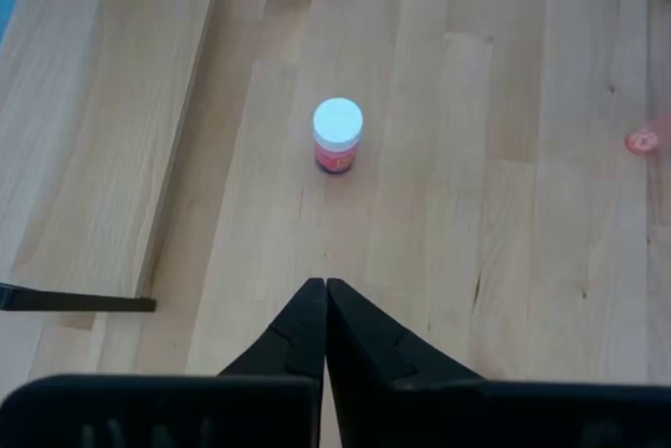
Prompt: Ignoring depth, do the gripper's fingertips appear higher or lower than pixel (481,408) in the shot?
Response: higher

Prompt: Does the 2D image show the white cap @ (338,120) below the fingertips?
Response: no

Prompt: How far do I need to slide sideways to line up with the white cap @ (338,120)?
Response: 29 millimetres right

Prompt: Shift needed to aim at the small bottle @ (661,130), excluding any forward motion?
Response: 308 millimetres right, 18 millimetres up

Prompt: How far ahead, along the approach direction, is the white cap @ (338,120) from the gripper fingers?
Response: roughly 229 millimetres

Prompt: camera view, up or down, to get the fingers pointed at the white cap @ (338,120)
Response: up

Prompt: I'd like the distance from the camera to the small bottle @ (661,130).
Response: roughly 340 millimetres

